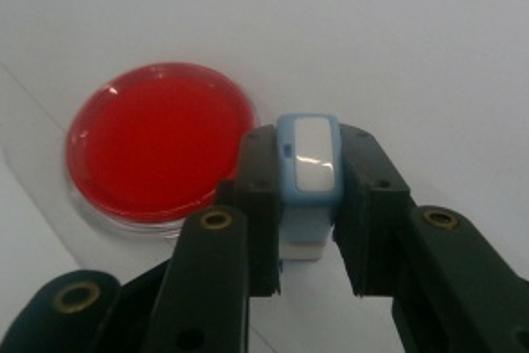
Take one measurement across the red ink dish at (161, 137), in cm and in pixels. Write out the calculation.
Physical size ≈ 7.4 cm
Opposite edges: (94, 205), (222, 76)
Apparent size = √((222 − 94)² + (205 − 76)²) = 182 px
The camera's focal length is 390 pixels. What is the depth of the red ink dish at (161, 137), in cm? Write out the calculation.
Depth = focal length × physical size ÷ apparent size = 390 × 7.4 ÷ 182 = 15.9 cm
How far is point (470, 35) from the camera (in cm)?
20.9
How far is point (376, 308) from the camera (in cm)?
13.5
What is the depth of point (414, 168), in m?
0.165
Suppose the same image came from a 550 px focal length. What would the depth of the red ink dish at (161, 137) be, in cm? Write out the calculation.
Depth = focal length × physical size ÷ apparent size = 550 × 7.4 ÷ 182 = 22.4 cm
